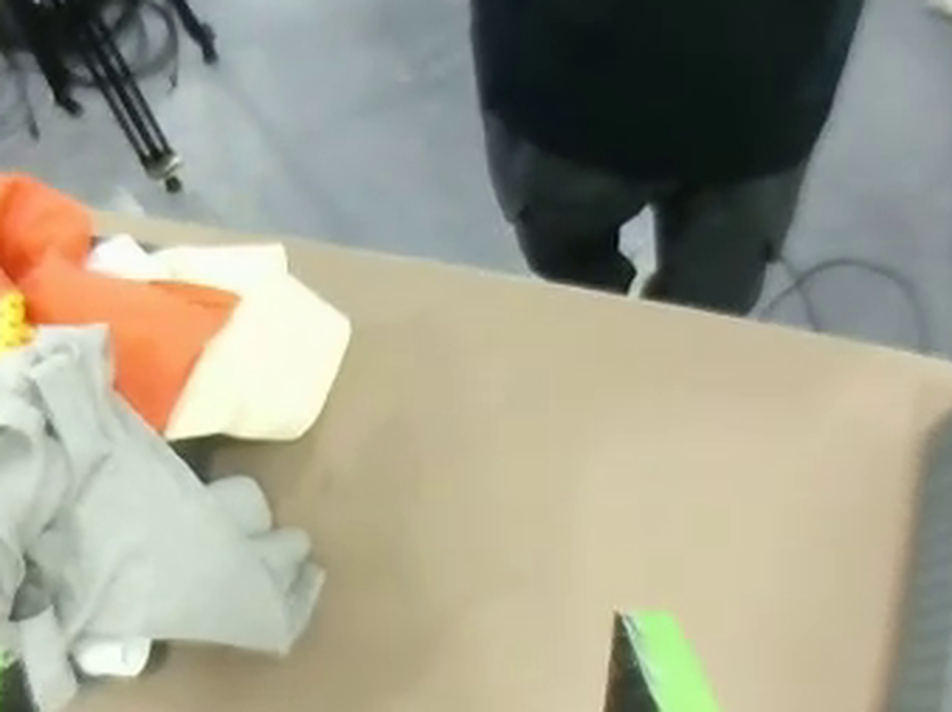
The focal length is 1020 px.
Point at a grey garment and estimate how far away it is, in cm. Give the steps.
Position in the image: (46, 530)
Edge pixels: (34, 341), (107, 639)
Apparent size = sqrt((107 - 34)**2 + (639 - 341)**2) = 307 px
Actual size ~ 18.5 cm
Distance = focal length * actual size / apparent size = 1020 * 18.5 / 307 = 61.5 cm
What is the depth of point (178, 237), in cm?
83.1
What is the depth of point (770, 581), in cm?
70.1
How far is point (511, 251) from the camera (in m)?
1.742
